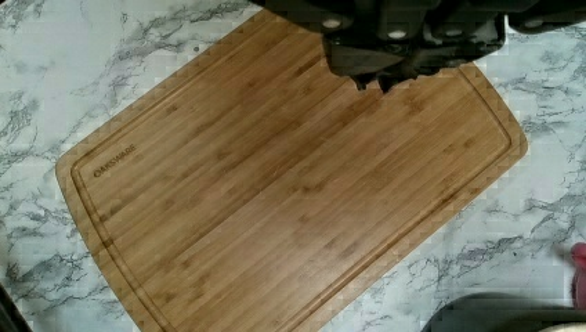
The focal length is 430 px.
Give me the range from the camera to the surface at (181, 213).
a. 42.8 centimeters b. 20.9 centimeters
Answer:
a
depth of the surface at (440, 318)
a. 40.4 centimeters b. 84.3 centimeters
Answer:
a
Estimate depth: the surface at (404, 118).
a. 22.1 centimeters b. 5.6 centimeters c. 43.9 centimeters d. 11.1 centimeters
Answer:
c
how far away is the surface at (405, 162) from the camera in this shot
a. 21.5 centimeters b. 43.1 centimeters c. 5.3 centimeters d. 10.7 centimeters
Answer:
b
